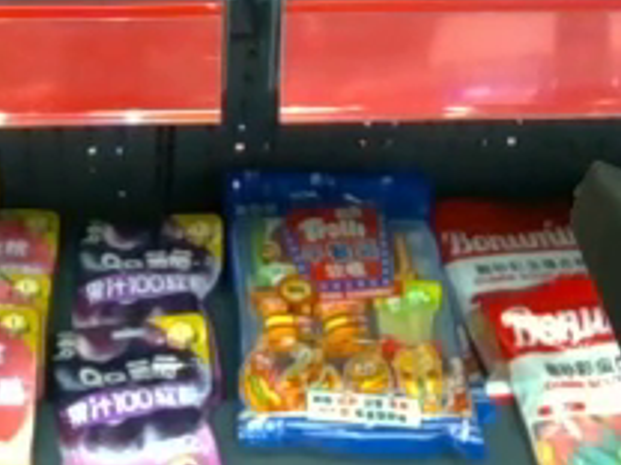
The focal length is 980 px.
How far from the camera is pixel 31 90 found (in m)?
0.31

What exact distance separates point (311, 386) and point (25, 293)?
0.21m

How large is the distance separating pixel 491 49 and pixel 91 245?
463mm

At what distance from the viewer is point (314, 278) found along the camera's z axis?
72.8 cm

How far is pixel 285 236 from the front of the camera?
0.75 metres

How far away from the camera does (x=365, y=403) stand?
0.67 m

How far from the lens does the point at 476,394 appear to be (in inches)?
28.01

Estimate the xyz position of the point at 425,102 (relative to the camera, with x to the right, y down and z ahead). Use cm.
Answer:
(3.7, -4.3, 34.0)

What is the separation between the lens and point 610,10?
0.34 m

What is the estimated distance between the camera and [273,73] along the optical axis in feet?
1.08

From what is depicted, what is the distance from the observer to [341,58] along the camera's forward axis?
0.33 m

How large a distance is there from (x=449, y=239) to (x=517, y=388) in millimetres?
129

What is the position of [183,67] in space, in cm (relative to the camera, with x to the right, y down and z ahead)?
(-4.2, -5.4, 32.1)

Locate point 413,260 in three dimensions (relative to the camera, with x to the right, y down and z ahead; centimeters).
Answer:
(7.3, 2.1, 75.8)

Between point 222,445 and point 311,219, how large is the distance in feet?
0.64

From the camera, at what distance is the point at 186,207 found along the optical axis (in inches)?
31.00

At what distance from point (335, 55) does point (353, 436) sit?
0.39 meters

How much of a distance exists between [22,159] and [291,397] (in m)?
0.28
